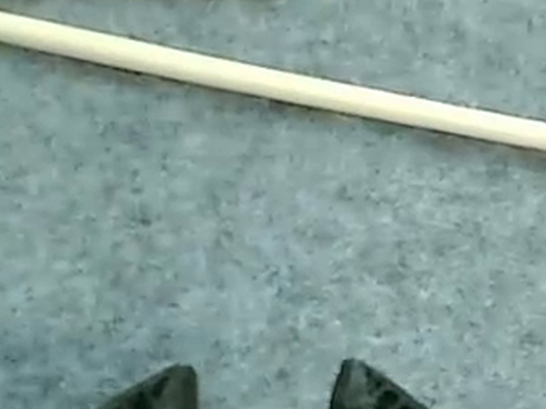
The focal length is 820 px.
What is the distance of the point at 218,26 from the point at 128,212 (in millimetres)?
45

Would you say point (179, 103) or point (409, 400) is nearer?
point (409, 400)

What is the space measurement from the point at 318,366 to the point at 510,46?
8.4 cm

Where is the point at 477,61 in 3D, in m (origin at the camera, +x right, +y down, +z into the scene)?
(0.044, -0.031, 0.182)

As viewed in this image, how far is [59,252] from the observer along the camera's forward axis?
0.151m

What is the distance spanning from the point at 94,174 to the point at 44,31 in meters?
0.030

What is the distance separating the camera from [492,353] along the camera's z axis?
0.161 metres

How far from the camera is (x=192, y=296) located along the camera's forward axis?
153mm

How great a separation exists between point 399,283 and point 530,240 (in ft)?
0.100

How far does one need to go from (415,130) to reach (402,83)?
11 millimetres

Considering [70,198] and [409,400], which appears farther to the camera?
[70,198]

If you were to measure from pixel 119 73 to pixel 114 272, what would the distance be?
41 millimetres

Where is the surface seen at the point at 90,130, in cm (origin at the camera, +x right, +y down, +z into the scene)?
(-3.5, -1.4, 15.9)

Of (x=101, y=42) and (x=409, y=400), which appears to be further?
(x=101, y=42)

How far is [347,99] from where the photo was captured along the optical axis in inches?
6.68

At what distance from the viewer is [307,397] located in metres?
0.151

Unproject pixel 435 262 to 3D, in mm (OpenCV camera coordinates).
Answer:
(33, 12, 165)

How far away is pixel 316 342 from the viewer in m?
0.155

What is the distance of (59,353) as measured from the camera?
145 millimetres

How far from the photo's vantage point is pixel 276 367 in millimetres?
152

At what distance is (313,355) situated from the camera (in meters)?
0.154
